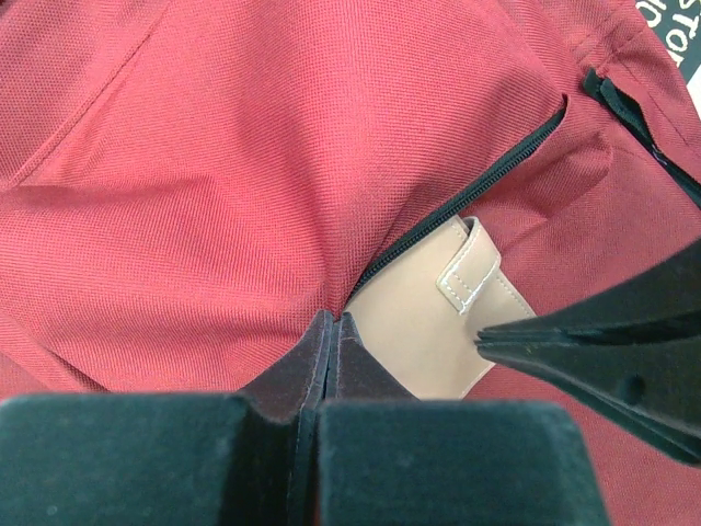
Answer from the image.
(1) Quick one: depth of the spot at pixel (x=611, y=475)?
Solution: 207 mm
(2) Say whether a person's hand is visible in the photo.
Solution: No
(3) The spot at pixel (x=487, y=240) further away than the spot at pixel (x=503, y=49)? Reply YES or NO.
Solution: YES
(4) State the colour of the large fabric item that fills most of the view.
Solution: Red
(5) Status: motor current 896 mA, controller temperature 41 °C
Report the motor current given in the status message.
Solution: 896 mA
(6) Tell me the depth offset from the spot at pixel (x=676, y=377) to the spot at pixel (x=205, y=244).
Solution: 62 mm
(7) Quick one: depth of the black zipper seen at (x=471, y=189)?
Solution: 164 mm
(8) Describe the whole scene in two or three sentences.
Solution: A red fabric item, possibly a bag, fills most of the view, with a dark zipper opened along one section. A beige item with light stitching and a small strap sticks out of the opening. Dark gripper parts are visible at the bottom and right, and part of a dark surface with white lettering shows in the top right corner.
